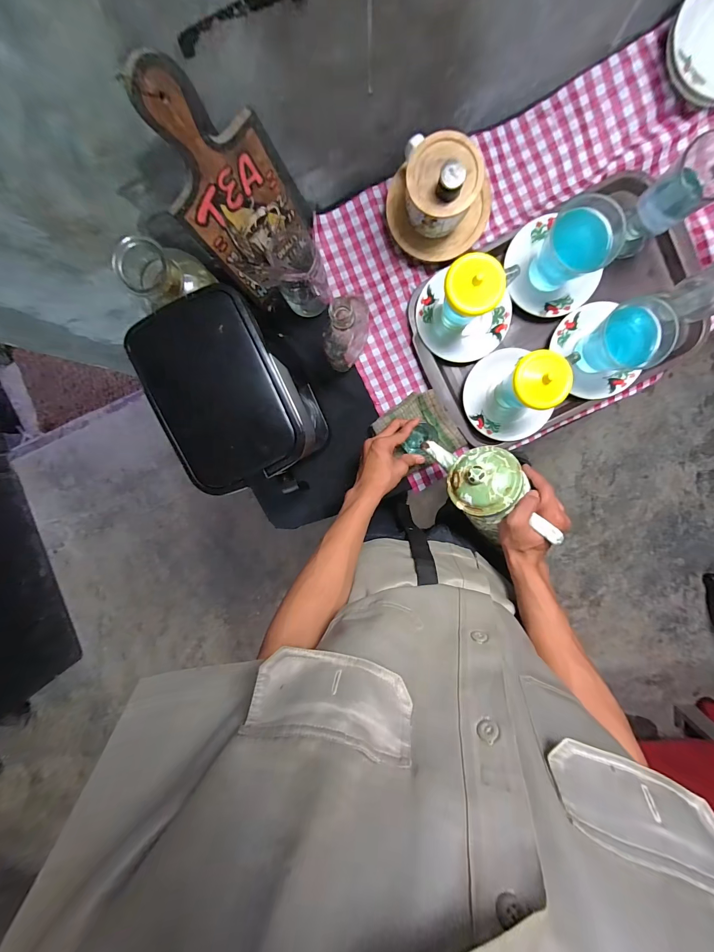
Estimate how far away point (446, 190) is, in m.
0.409
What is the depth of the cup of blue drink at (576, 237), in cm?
48.8
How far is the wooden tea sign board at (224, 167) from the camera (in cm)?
42.8
